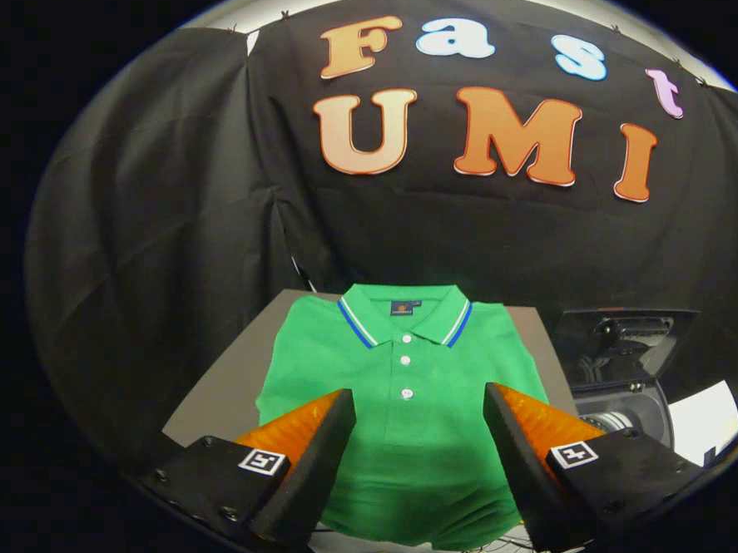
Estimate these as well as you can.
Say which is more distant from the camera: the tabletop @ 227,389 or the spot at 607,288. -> The spot at 607,288 is farther.
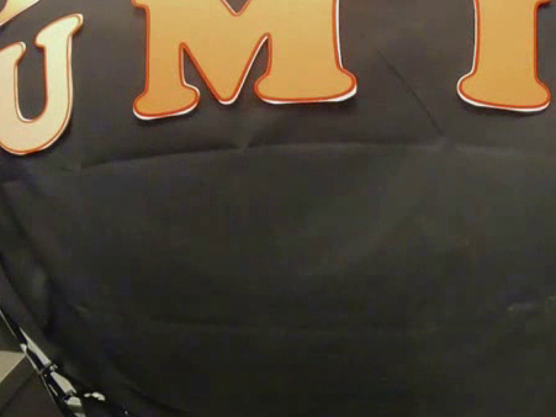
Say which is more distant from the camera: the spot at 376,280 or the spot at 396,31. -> The spot at 376,280 is farther.
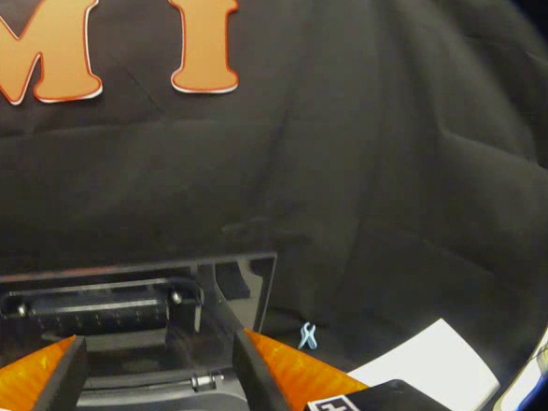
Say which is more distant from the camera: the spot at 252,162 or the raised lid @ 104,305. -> The spot at 252,162 is farther.
